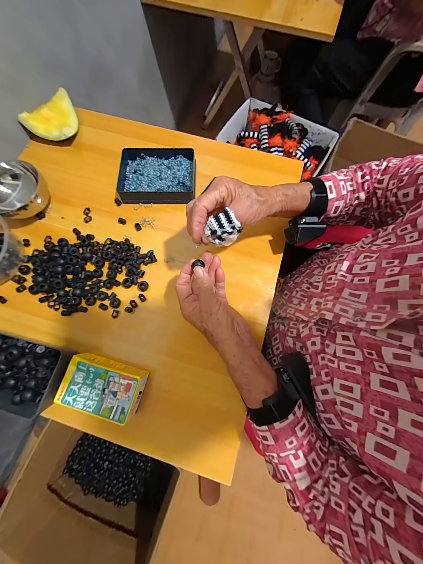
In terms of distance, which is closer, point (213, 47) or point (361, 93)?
point (361, 93)

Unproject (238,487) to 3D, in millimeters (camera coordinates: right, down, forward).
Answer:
(93, 722, 697)

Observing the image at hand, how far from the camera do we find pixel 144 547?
53.8cm

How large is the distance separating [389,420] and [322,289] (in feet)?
0.54

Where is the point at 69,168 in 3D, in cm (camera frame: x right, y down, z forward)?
(-30.6, -24.5, 42.9)

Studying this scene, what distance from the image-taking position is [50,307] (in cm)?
34.5

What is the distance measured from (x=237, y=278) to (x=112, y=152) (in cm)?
38.9

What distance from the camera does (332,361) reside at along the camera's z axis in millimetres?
231

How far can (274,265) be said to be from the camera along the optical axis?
369 millimetres

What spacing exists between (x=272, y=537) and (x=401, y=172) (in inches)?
41.15

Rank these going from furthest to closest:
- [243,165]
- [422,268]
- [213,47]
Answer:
[213,47]
[243,165]
[422,268]

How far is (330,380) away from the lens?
0.23m

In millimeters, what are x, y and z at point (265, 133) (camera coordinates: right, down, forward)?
(198, -545, 729)

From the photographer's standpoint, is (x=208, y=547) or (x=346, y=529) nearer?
(x=346, y=529)

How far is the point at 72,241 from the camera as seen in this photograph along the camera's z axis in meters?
0.38

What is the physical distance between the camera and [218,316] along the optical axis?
0.813 ft

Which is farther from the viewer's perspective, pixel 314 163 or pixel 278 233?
pixel 314 163

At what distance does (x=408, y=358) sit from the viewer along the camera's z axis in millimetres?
165

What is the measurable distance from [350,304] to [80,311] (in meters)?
0.40

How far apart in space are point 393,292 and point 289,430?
0.616ft

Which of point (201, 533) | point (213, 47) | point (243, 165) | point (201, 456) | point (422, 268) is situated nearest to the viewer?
point (422, 268)

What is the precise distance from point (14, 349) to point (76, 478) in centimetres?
69.4

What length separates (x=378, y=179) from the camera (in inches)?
11.60
